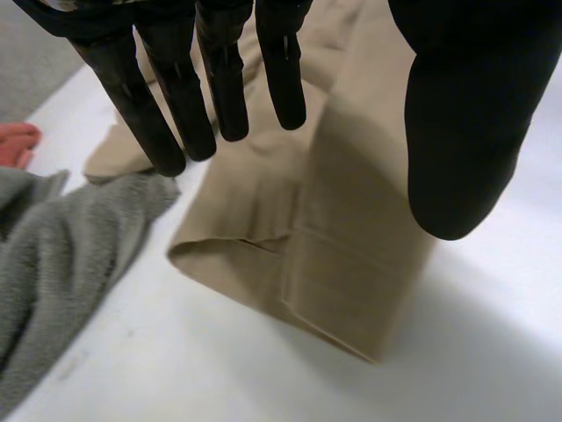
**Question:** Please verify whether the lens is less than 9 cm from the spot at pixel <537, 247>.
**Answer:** No

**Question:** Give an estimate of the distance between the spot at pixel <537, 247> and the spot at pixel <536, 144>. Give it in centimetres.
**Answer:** 5.7 cm or so.

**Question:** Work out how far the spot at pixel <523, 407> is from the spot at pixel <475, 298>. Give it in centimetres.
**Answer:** Straight line: 4.1 cm.

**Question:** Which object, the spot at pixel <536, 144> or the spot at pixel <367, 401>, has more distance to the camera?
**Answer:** My answer is the spot at pixel <536, 144>.

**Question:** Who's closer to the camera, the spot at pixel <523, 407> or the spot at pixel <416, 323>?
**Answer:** That would be the spot at pixel <523, 407>.

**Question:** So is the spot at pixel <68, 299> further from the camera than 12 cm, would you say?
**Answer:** Yes

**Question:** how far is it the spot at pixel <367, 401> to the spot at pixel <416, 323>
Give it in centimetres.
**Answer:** Around 3.9 cm.

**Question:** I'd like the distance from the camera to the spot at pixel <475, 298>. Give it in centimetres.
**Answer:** Looks like 14.6 cm.

